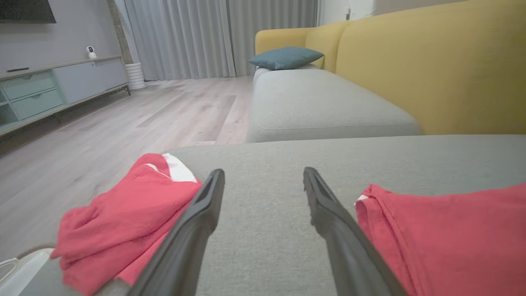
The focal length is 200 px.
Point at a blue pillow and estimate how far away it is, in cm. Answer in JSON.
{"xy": [287, 58], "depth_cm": 158.5}
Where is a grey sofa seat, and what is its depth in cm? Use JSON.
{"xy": [311, 106], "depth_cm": 70.0}
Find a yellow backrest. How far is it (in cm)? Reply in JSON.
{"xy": [435, 56], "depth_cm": 60.1}
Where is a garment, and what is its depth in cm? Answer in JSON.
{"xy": [114, 230], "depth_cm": 21.1}
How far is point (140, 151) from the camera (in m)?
1.25
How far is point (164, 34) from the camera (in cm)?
327.6
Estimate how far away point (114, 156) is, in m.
1.21
